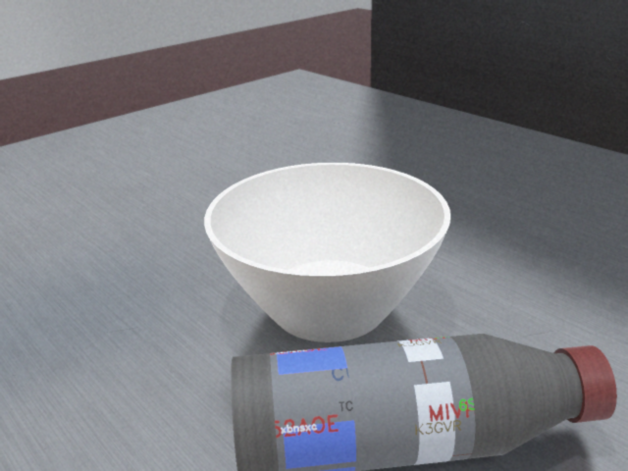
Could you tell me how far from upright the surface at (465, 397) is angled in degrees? 43
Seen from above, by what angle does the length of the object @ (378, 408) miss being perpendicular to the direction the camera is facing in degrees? 6
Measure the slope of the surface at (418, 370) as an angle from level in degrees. 19
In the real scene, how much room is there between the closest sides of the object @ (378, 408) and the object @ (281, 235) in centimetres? 2.6
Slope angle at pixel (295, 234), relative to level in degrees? 61
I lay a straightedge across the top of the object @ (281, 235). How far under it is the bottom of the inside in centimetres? 5.2
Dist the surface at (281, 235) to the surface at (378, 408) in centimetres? 16.2
